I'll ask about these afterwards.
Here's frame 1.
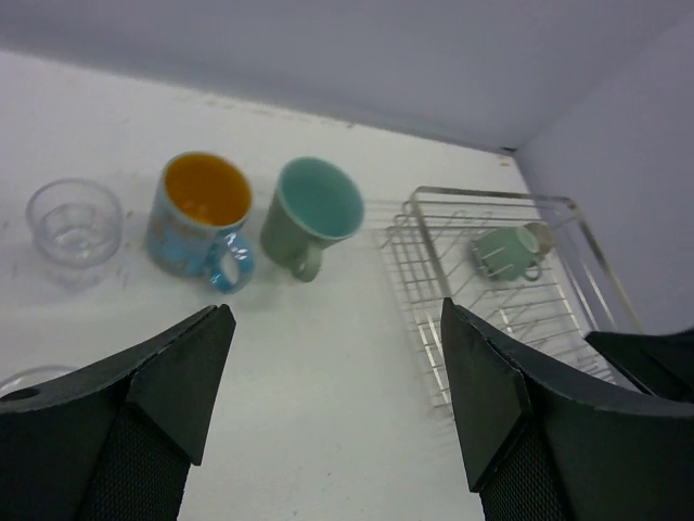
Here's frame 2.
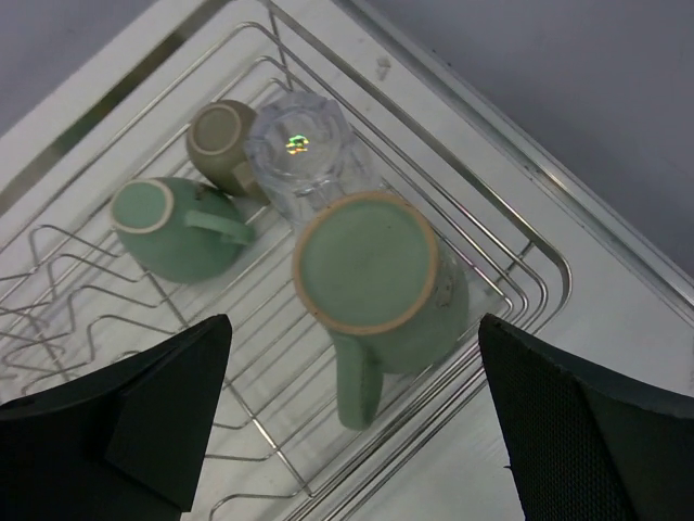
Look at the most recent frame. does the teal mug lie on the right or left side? Left.
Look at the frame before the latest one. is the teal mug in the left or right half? Right.
